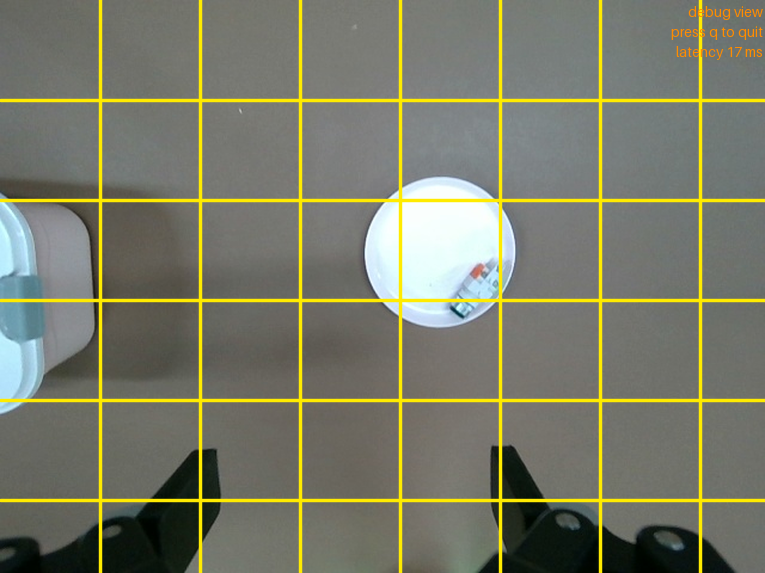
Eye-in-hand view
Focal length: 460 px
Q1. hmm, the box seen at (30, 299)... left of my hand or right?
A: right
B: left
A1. B

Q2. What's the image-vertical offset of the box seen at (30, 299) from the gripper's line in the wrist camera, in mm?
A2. Up by 16 mm

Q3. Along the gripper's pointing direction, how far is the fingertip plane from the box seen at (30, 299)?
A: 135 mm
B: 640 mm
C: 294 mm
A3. C

